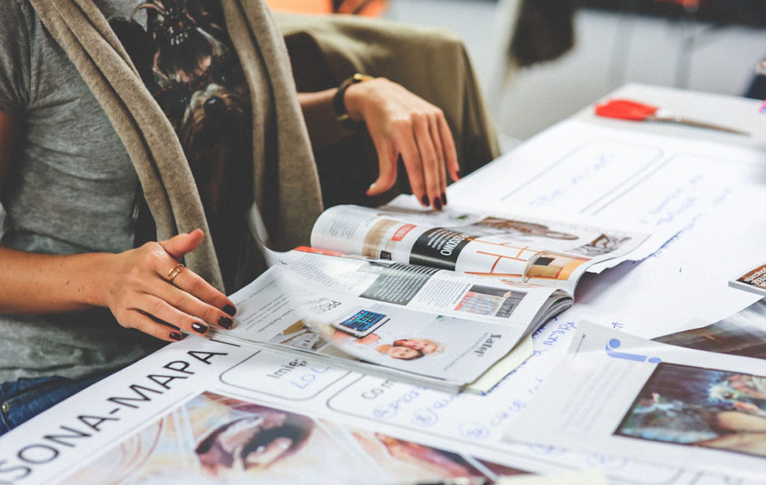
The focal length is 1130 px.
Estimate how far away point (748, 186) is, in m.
1.21
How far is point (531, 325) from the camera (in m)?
0.93
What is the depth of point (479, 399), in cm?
85.9
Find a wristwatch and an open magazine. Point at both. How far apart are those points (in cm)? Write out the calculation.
Wristwatch: at (342, 102), depth ≈ 135.0 cm
Open magazine: at (423, 291), depth ≈ 97.8 cm
Offset across the image ≈ 22.6 cm
Depth offset = 135.0 - 97.8 = 37.2 cm
Straight-line distance = sqrt(offset across the image^2 + depth offset^2) = sqrt(22.6^2 + 37.2^2) = 43.5 cm
